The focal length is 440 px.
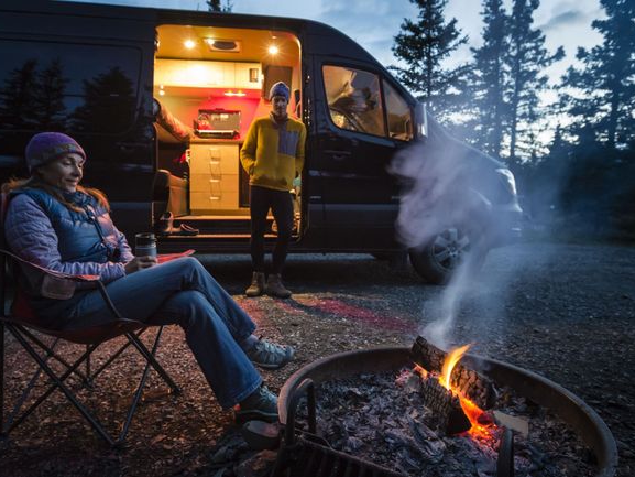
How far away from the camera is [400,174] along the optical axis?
4.75 metres

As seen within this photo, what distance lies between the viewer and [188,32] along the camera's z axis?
228 inches

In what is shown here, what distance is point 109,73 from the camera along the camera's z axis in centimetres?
405

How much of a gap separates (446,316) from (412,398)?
2.08 meters

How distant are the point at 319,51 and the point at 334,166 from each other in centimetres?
119

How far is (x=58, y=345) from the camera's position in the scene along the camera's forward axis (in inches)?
115

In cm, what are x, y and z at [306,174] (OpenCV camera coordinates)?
(-12, -66, 452)

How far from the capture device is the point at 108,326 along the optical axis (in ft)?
5.28

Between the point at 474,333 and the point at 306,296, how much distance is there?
1.67 metres

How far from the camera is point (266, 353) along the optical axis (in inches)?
83.9

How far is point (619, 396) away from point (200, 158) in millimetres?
5805

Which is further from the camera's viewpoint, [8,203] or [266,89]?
[266,89]

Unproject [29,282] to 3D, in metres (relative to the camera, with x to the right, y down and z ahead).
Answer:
(-1.13, 0.17, 1.69)

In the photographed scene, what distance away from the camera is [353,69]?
15.3 ft

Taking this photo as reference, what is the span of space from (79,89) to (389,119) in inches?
121

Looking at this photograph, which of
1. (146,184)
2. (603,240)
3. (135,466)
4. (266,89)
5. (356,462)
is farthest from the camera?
(603,240)

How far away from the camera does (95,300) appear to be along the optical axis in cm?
178

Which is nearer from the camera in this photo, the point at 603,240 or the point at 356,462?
the point at 356,462

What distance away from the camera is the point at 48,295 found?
159cm

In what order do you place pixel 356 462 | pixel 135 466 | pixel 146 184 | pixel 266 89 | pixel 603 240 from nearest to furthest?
pixel 356 462 < pixel 135 466 < pixel 146 184 < pixel 266 89 < pixel 603 240

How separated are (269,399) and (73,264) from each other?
97 cm

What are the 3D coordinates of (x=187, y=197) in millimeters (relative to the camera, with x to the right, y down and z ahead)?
(-1861, -582, 6241)
